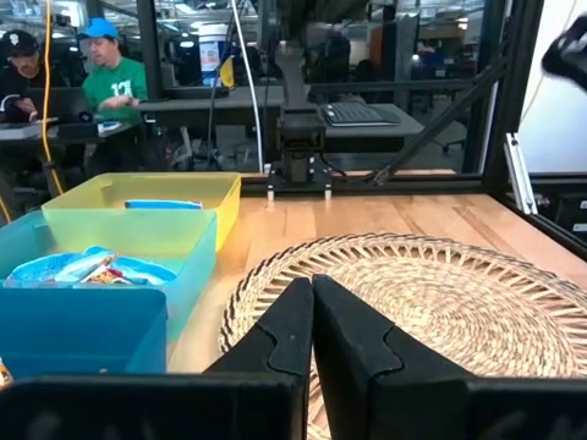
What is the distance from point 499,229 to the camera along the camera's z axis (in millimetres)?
614

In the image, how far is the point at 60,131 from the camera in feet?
6.199

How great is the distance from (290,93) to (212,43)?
0.787m

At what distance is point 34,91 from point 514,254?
264.9 centimetres

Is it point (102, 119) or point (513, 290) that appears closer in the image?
point (513, 290)

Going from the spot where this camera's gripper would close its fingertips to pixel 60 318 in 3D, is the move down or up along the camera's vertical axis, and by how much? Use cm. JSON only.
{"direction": "down", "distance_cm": 6.7}

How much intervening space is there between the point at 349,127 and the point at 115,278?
0.840 meters

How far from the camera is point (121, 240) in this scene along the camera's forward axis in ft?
1.718

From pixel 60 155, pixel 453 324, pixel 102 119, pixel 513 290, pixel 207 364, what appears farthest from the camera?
pixel 102 119

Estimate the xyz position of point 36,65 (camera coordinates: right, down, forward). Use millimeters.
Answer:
(-1524, -917, 2240)

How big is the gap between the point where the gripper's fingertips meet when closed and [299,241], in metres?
0.465

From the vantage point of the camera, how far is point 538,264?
50.9 centimetres

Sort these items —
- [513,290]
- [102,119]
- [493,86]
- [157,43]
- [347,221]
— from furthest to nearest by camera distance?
[102,119]
[157,43]
[493,86]
[347,221]
[513,290]

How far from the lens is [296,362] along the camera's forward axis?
0.061m

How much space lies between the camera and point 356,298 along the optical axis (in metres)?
0.089

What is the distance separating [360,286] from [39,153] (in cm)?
200.0

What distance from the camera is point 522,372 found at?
1.063 feet

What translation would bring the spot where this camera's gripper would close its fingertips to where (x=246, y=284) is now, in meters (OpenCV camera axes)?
(-0.057, 0.052, 0.333)

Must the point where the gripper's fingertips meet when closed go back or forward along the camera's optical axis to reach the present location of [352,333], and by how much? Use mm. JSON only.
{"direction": "back", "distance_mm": 37}

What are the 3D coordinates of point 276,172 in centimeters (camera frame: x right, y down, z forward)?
(-3.5, -9.6, 81.0)

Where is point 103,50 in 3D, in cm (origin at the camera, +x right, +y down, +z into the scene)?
(-104.9, -93.4, 211.5)

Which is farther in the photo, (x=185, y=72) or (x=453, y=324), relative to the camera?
(x=185, y=72)

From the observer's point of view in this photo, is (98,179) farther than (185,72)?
No

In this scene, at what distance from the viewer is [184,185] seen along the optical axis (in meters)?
0.700

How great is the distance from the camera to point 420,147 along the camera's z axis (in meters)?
0.750

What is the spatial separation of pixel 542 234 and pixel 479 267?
19.4 centimetres

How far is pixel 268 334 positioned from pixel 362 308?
2.3cm
